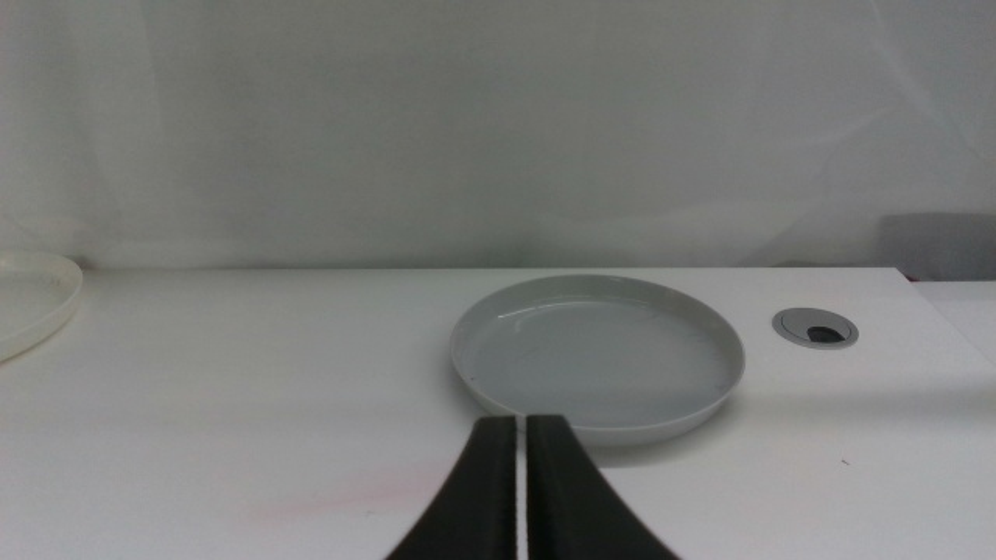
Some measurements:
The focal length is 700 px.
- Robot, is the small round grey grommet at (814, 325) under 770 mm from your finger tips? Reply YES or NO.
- YES
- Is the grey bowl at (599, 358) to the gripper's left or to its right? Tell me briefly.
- To center on the grey bowl at (599, 358), the arm must translate right.
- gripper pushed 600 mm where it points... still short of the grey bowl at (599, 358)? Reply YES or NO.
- NO
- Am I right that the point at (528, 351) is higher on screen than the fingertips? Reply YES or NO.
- YES.
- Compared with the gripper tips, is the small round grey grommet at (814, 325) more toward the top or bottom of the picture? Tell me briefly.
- The small round grey grommet at (814, 325) is nearer the top of the picture than the gripper tips.
